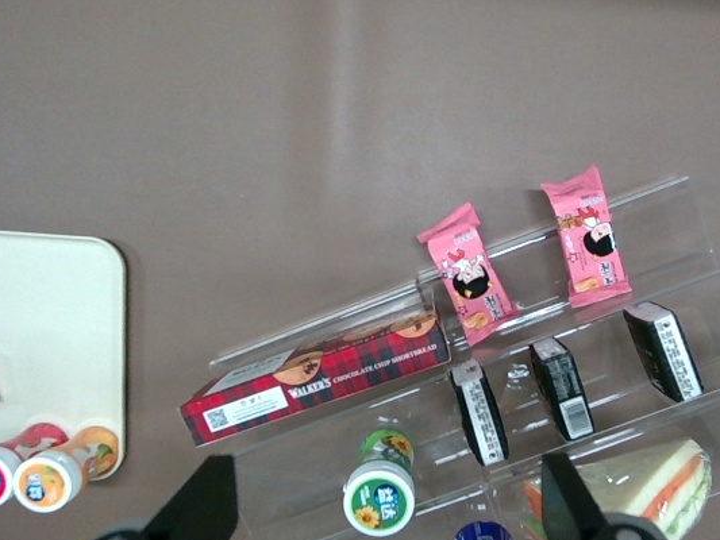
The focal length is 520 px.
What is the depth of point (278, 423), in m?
0.554
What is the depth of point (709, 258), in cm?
54.6
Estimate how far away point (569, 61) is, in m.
0.525
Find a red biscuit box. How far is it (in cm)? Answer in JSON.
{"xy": [320, 381], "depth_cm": 45.0}
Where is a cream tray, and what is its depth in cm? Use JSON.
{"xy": [50, 320], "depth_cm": 55.4}
